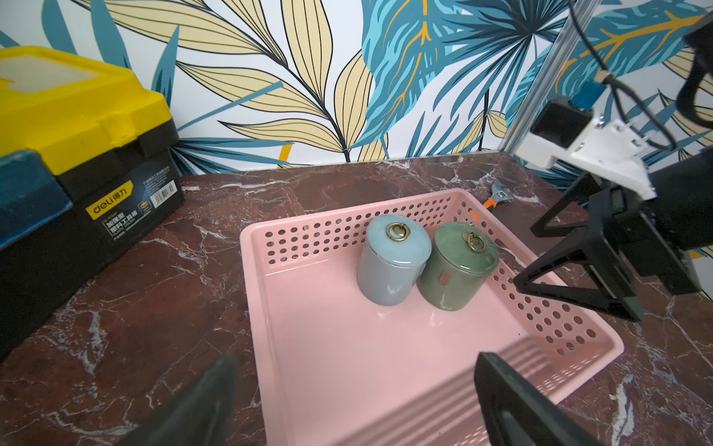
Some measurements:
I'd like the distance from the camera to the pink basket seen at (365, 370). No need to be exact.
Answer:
27 centimeters.
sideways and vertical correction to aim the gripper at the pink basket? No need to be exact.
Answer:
1 centimeter to the right and 17 centimeters down.
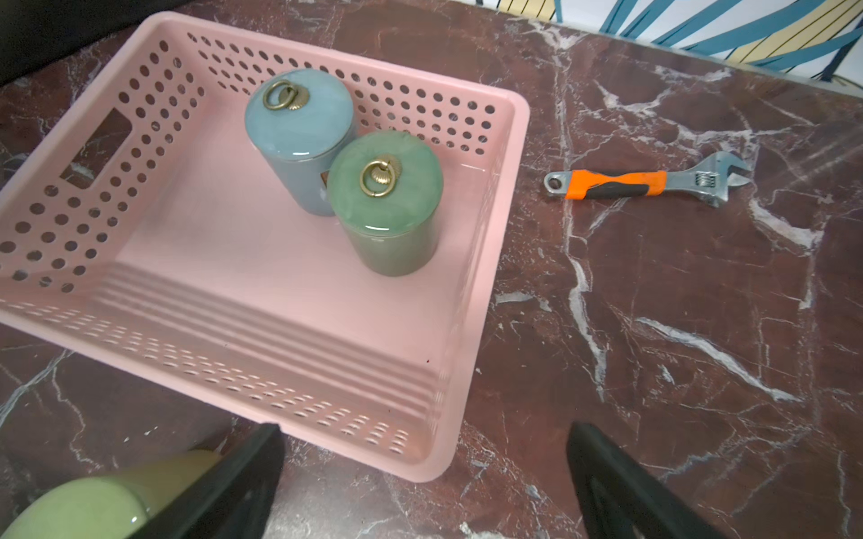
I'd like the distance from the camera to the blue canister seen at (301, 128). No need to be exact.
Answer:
21 centimeters.
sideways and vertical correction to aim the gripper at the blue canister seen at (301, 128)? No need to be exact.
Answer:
9 centimeters to the left and 7 centimeters up.
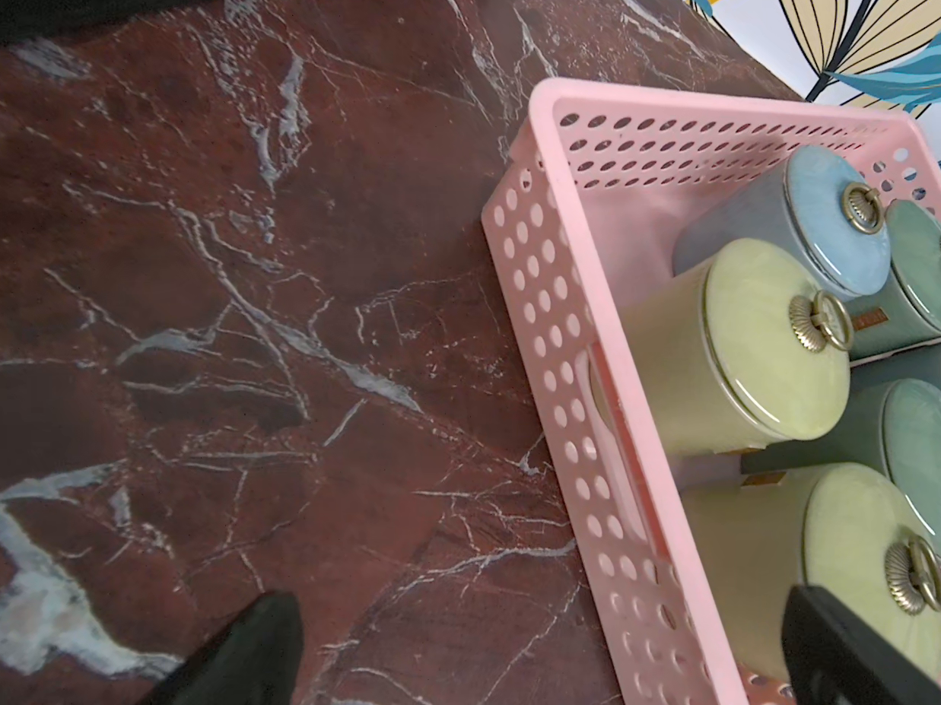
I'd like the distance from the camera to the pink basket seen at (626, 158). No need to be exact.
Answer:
26 centimeters.
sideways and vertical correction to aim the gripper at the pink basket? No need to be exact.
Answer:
4 centimeters to the right and 4 centimeters up.
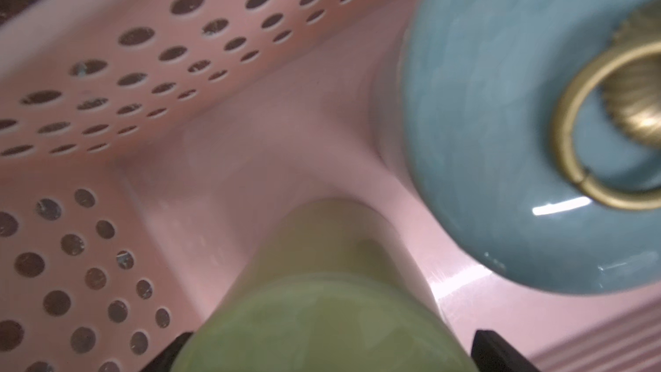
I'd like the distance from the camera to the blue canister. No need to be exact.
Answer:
5 centimeters.
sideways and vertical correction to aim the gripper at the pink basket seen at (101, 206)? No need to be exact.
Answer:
10 centimeters to the left and 2 centimeters up.
